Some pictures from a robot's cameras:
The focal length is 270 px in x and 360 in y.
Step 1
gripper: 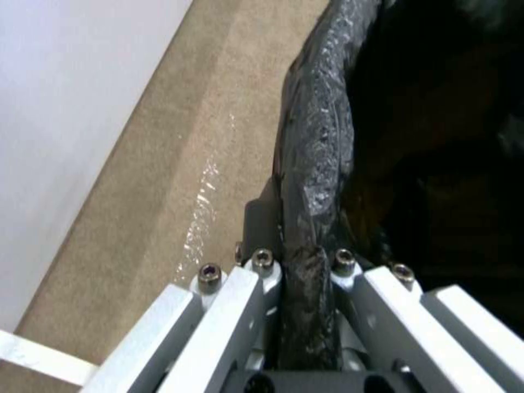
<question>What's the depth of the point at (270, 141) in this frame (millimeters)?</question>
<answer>673</answer>
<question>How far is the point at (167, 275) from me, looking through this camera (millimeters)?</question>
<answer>504</answer>
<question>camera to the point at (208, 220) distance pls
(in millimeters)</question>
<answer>563</answer>
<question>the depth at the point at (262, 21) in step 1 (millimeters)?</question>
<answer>876</answer>
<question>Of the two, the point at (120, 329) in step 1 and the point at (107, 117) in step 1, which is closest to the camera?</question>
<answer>point at (120, 329) in step 1</answer>
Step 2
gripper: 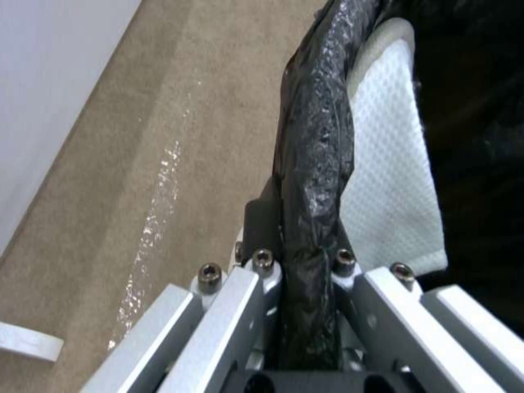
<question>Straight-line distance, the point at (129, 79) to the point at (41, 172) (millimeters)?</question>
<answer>276</answer>
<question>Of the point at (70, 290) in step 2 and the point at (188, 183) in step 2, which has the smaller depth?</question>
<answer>point at (70, 290) in step 2</answer>
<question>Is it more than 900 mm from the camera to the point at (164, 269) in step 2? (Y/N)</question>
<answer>N.</answer>
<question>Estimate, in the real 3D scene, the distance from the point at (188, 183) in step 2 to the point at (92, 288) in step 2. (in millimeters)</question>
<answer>241</answer>
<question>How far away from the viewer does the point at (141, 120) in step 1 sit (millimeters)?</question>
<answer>644</answer>
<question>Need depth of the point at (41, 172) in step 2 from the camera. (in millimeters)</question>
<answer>516</answer>
